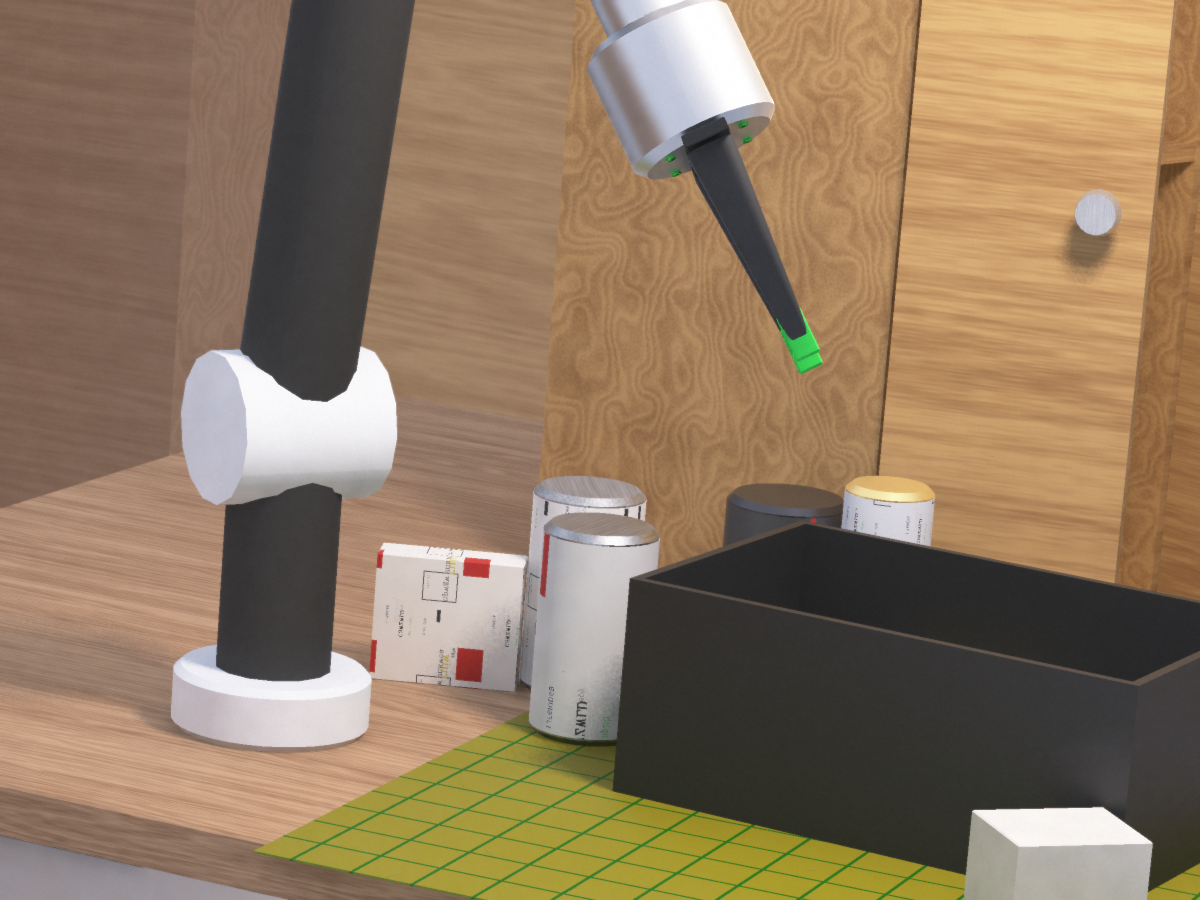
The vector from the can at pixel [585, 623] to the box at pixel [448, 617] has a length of 0.14 metres.
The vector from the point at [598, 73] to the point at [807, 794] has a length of 0.51 metres.
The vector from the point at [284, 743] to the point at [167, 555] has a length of 0.45 metres.
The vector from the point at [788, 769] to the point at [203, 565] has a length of 0.61 metres.
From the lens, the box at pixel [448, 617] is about 2.74 metres away.
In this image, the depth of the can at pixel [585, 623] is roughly 2.62 metres.
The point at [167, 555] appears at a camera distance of 3.01 metres.
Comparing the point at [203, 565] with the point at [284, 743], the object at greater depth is the point at [203, 565].
